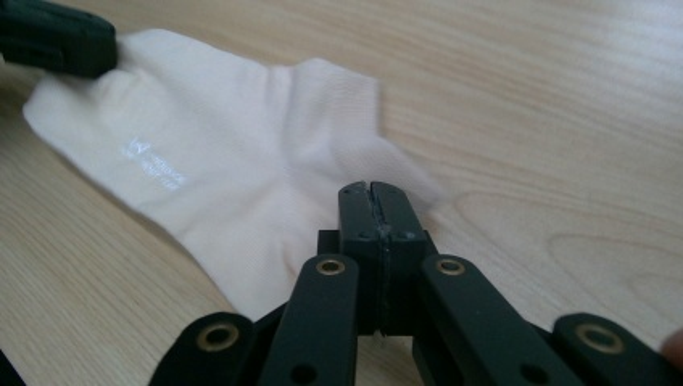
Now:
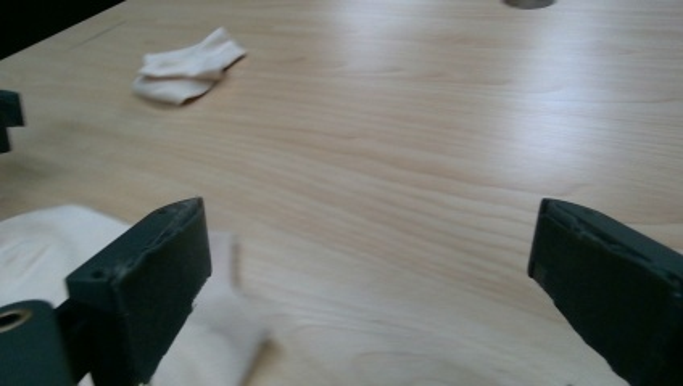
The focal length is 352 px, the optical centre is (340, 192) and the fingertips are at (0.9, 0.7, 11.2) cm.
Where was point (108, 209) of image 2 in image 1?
[199, 35]
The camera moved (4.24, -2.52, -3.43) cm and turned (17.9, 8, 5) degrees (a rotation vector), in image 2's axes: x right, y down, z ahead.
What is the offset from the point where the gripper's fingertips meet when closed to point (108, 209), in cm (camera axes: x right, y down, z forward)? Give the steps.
Match in image 1: (199, 35)
Lens distortion: small
Without the rotation = (199, 35) rotated by (-17.9, -8, -5) degrees = (144, 162)
Shift in y = 162 - 209 = -47 px
Pixels from centre = 162 - 192 = -30 px
Depth = (focal length * move down - pixels from centre * move ahead) / shift = (352 * (-2.52) - (-30) * (-3.43)) / (-47) = (-887.04 - 102.9) / (-47) = -989.94 / (-47) = 21.1 cm
Right of the camera ≈ -14.1 cm
Down from the camera ≈ 1.1 cm
From the fingertips = (right, down, depth) - fingertips = (-14.1, 1.1, 21.1) - (0.9, 0.7, 11.2) = (-15.0, 0.4, 9.9) cm
Between the fingers? no
